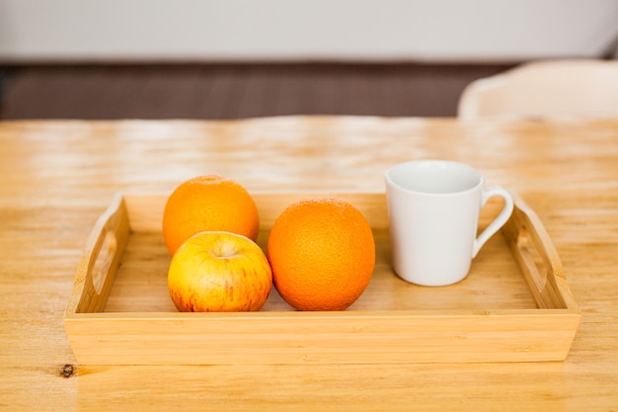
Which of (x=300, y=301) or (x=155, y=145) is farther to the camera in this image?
(x=155, y=145)

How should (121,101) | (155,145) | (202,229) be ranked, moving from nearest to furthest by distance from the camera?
(202,229)
(155,145)
(121,101)

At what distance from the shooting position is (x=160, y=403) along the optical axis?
1.80 feet

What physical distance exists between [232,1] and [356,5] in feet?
2.29

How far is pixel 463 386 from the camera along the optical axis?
0.56 m

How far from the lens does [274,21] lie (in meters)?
3.71

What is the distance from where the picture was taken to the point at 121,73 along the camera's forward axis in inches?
150

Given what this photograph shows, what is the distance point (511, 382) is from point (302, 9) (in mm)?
3350

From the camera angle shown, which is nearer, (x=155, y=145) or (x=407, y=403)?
(x=407, y=403)

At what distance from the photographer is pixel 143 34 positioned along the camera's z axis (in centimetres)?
376

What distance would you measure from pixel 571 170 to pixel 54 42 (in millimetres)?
3456

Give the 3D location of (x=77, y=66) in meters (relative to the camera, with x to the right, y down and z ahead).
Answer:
(-1.38, -0.83, 3.87)

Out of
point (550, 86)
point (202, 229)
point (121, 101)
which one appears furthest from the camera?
point (121, 101)

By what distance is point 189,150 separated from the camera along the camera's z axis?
112 centimetres

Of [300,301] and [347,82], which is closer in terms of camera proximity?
[300,301]

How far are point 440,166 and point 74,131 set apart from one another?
75 centimetres

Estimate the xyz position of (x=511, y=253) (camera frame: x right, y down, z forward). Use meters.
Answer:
(0.24, 0.06, 0.78)

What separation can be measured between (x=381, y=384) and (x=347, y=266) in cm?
11

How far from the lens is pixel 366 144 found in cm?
113

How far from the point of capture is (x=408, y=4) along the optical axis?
3.63 metres

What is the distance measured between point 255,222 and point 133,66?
11.2 feet

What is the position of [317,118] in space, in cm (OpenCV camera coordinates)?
(2, -17, 124)

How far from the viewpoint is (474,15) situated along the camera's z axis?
3637 mm
